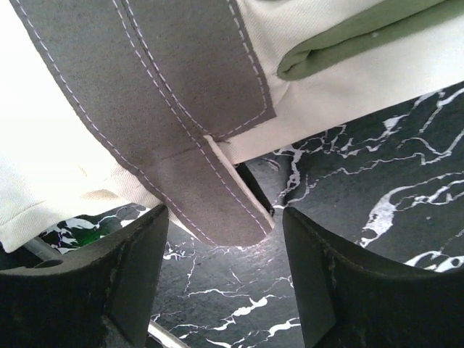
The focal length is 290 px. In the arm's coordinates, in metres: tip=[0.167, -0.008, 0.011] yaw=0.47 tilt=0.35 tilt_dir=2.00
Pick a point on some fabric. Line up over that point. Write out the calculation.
Fabric: pixel (396, 72)
Where the gripper would land: (225, 212)
Gap right in the picture ~ 0.068 m
Gap up in the picture ~ 0.071 m
Picture right, in the arm's axes = (cos(yaw), sin(yaw)) = (cos(0.47), sin(0.47)) = (0.892, 0.453)
Picture up, in the arm's axes = (-sin(yaw), cos(yaw)) = (-0.453, 0.892)
Move = gap right * picture right + gap up * picture up = 0.068 * (0.892, 0.453) + 0.071 * (-0.453, 0.892) = (0.028, 0.094) m
New position = tip + move = (0.167, -0.008) + (0.028, 0.094) = (0.195, 0.086) m
Length of the move = sqrt(0.028**2 + 0.094**2) = 0.098 m
Already lined up (within 0.02 m)? 0.098 >= 0.02, so no
